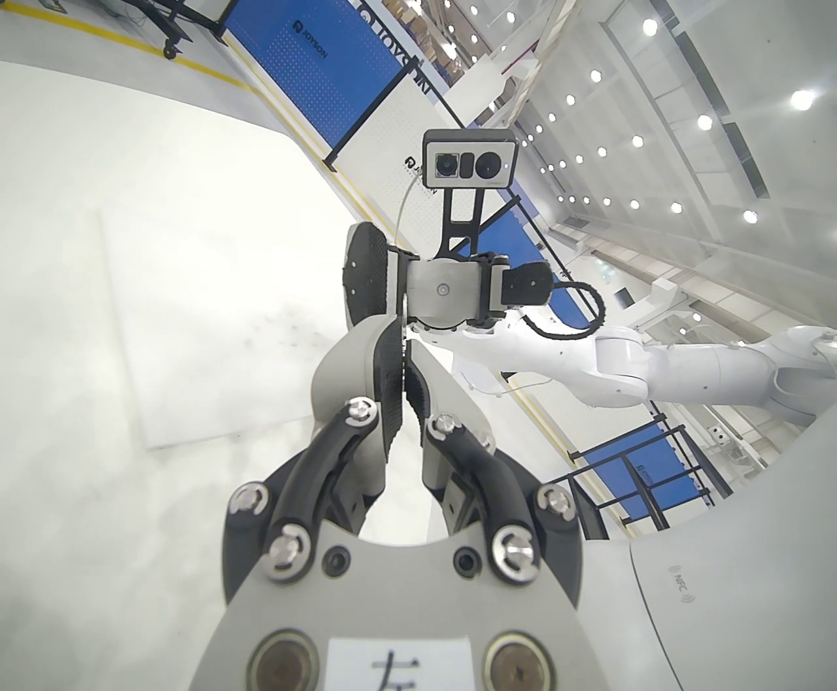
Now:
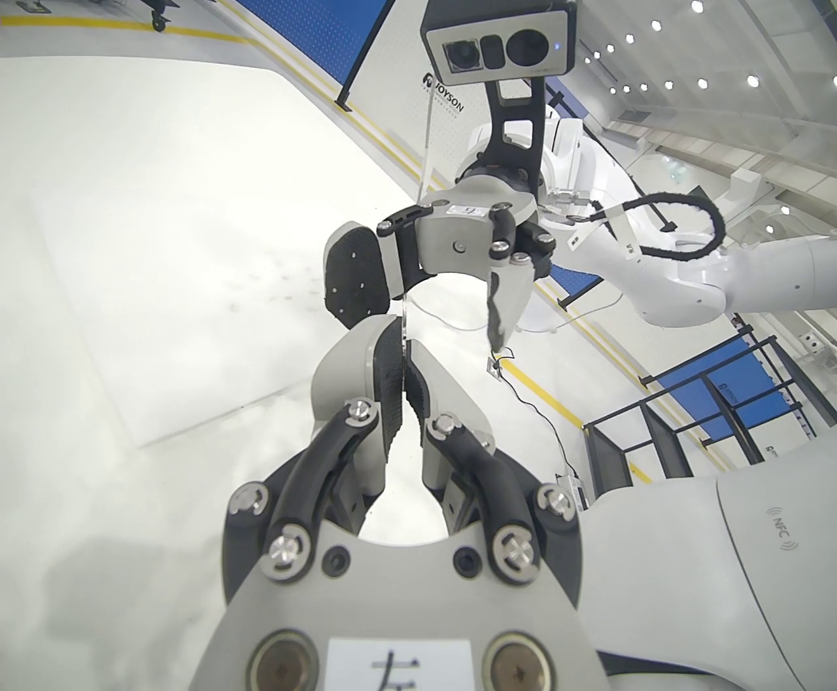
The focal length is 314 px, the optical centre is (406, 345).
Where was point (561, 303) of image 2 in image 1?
[503, 375]
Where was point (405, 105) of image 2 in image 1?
[386, 177]
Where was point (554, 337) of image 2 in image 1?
[497, 402]
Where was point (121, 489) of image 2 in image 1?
[139, 496]
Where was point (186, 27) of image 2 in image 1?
[195, 61]
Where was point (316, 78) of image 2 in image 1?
[309, 136]
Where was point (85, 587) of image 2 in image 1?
[98, 588]
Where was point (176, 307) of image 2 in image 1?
[199, 335]
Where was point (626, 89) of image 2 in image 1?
[572, 199]
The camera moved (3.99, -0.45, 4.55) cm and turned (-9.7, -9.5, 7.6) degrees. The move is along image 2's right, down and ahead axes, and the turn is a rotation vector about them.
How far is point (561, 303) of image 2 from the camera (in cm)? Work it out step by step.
Match in image 1: (503, 375)
Lens distortion: small
With the camera's turn undone = (503, 375) rotated by (9.7, 9.5, -7.6) degrees = (564, 304)
Shift in x = 564 - 561 = 3 px, too small to triangulate
Depth ≈ 320.3 cm
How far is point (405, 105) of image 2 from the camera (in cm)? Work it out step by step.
Match in image 1: (386, 177)
Lens distortion: too large to triangulate
Depth ≈ 252.1 cm
